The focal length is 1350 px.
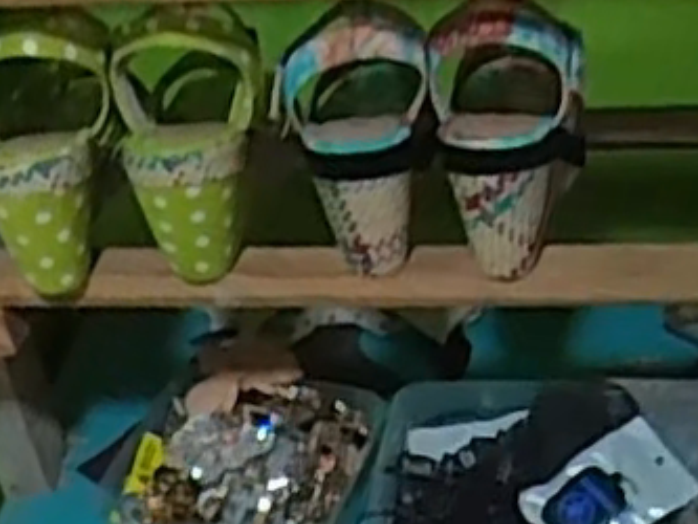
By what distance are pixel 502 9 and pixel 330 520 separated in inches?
14.19

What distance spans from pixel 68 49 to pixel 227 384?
0.310 m

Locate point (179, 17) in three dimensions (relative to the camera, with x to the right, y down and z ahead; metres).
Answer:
(-0.087, -0.125, 0.700)

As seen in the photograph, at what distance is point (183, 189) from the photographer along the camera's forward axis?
71.1 cm

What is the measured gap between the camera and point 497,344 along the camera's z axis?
1067 mm

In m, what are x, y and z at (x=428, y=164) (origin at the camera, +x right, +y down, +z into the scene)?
(0.049, -0.060, 0.825)

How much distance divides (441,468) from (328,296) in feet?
0.665

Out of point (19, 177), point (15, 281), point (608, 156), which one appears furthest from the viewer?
point (608, 156)

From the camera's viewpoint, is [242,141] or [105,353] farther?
[105,353]

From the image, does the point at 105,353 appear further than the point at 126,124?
Yes

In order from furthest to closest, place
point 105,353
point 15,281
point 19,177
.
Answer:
point 105,353, point 15,281, point 19,177

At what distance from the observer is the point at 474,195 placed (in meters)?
0.696

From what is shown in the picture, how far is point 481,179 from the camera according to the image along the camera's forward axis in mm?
686

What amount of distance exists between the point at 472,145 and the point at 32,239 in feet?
0.797

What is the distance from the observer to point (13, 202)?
0.720 m

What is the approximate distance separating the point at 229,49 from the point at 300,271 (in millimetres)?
128

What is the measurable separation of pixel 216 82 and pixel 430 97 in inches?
7.43

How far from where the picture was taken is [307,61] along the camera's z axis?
707 millimetres

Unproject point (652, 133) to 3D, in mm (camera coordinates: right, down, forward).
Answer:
(196, -83, 863)

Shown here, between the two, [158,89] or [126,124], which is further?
[158,89]

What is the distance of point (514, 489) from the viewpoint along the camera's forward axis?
85.2 cm

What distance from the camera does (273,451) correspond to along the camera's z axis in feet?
2.917

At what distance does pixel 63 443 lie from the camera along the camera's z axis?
3.399 ft
